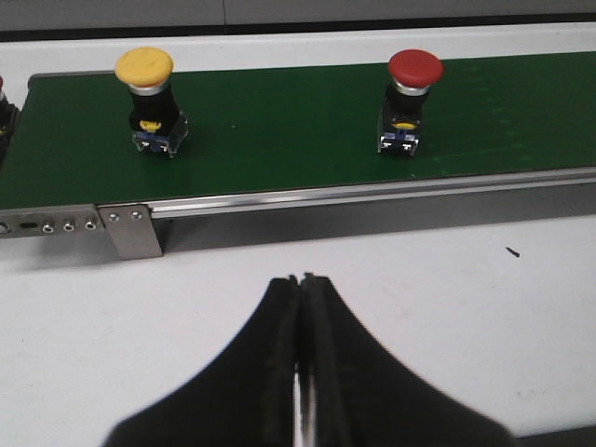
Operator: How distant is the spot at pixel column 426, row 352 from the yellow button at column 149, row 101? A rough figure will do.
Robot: They're about 11in apart.
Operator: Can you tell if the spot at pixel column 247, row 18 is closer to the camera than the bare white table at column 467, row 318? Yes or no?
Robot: No
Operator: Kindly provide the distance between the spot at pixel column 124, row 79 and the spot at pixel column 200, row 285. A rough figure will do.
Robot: roughly 6in
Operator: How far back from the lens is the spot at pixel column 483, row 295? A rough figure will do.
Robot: Around 14in.
